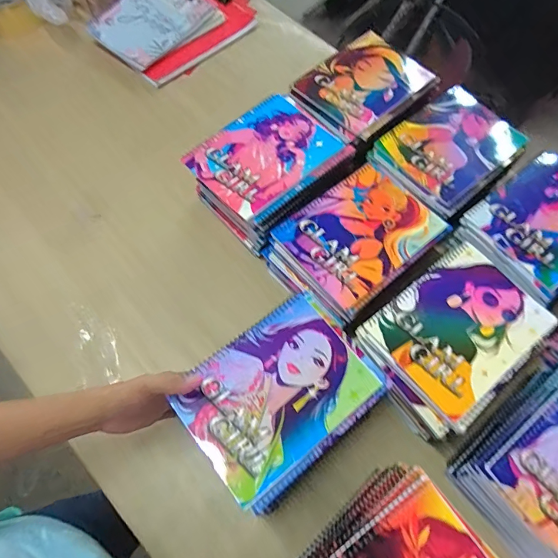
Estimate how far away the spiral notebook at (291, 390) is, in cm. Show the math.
Opposite edges: (211, 464), (343, 331)
Real span: about 21.0 cm
Span in the image = sqrt((343 - 211)^2 + (464 - 331)^2) = 187 px
Focal length: about 420 px
Depth = focal length * real span / span in the image = 420 * 21.0 / 187 = 47.2 cm
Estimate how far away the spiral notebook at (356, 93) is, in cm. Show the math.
Opposite edges: (330, 126), (414, 59)
Real span: about 17.9 cm
Span in the image = sqrt((414 - 330)^2 + (126 - 59)^2) = 107 px
Depth = focal length * real span / span in the image = 420 * 17.9 / 107 = 70.3 cm
